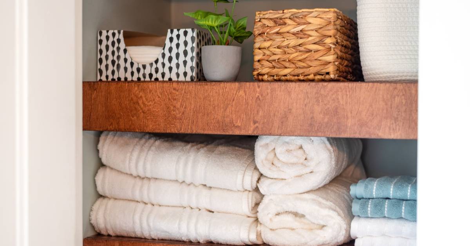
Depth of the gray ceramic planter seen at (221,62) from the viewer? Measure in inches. Close to 71.2 in.
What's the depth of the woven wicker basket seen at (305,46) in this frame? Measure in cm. Maybe 170.2 cm.
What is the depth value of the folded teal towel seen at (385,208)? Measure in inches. It's about 67.0 in away.
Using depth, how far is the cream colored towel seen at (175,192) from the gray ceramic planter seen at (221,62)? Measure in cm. My estimate is 32.7 cm.
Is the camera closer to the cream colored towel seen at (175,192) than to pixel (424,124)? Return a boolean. False
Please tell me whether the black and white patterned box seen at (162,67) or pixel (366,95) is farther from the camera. The black and white patterned box seen at (162,67), I'd say.
